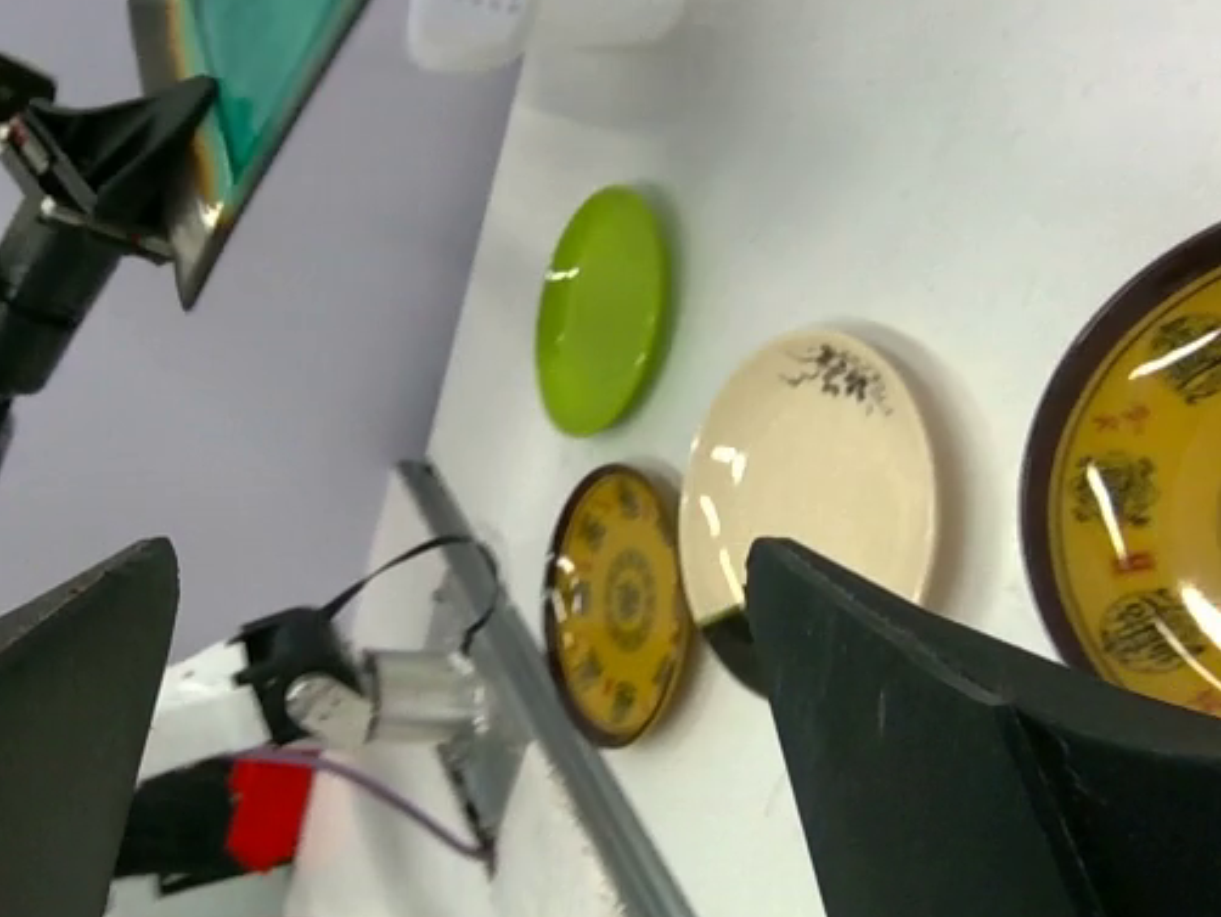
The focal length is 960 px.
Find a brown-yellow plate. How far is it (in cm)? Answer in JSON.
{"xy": [616, 616], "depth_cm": 52.7}
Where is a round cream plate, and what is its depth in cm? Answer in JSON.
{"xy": [811, 451], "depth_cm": 40.0}
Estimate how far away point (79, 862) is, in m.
0.11
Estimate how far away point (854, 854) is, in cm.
10.9
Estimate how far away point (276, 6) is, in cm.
40.2
